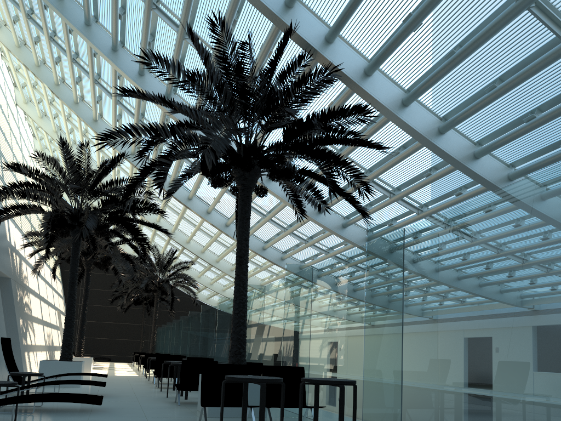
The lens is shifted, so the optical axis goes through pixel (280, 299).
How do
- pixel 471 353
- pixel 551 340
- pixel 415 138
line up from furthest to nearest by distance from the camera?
pixel 415 138, pixel 471 353, pixel 551 340

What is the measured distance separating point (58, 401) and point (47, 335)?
20090 mm

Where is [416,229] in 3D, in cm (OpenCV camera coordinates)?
(159, -82, 560)

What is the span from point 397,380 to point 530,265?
215cm

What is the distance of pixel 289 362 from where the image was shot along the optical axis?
819 centimetres

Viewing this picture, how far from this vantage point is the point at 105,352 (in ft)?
118

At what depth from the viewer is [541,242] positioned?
3.91 m

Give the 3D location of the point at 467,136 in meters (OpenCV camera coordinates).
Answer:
(3.92, -3.41, 10.03)

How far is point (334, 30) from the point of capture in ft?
28.7

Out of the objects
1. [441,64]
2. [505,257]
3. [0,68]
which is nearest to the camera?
[505,257]

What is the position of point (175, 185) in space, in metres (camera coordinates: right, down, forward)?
(-2.27, -2.45, 10.27)

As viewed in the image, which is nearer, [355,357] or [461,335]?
[461,335]

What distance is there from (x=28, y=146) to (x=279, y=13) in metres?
23.1

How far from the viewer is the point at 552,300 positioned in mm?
3764

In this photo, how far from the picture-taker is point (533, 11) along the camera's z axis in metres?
6.81

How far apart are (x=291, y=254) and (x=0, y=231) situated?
10636mm

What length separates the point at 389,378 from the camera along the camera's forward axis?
5567 mm

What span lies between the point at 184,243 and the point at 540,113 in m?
20.1

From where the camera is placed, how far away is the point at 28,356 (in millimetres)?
17128

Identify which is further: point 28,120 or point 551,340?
point 28,120

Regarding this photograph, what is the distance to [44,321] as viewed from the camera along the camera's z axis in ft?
73.9

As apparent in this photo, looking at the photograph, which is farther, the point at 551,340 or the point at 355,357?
the point at 355,357

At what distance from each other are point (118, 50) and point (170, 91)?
1.92m
